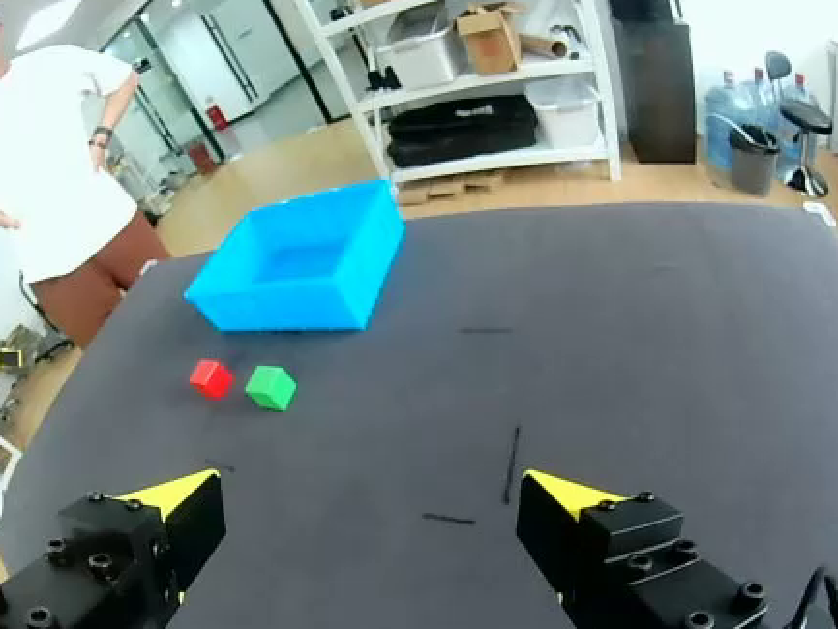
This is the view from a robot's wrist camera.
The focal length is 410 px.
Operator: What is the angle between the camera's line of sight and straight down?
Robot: 47 deg
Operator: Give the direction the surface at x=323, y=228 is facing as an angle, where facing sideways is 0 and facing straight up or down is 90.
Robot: 5 deg
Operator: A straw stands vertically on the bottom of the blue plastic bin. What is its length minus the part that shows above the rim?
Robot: 7.2 centimeters
